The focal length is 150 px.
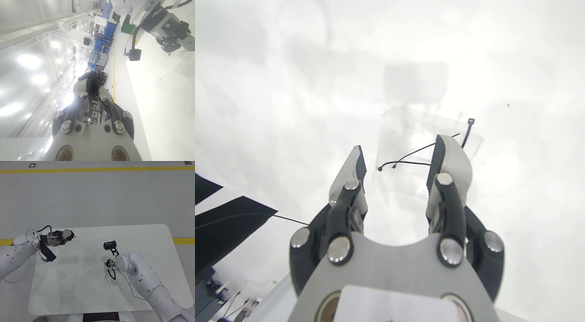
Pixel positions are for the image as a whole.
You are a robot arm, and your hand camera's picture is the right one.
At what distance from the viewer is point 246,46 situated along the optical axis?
0.187 m

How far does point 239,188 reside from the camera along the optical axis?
0.353 m

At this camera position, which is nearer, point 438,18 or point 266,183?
point 438,18

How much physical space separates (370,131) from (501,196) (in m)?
0.186

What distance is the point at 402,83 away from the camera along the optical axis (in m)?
0.155

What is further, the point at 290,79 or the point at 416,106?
the point at 290,79

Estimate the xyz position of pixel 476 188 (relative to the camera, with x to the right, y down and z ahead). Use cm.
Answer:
(11.1, 3.5, 18.9)

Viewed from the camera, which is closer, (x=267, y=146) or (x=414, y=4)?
(x=414, y=4)

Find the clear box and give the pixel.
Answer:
(397, 134)

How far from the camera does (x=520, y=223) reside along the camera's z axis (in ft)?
0.636

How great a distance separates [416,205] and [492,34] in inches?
8.58

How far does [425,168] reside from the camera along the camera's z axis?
0.196 m

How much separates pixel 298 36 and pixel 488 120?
0.237 m

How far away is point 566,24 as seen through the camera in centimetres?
9.9

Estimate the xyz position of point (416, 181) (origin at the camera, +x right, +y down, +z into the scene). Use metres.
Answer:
(0.038, 0.027, 0.209)

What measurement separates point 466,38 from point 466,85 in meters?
0.041

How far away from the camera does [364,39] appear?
0.145 meters

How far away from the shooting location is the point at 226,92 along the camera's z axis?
23.3cm
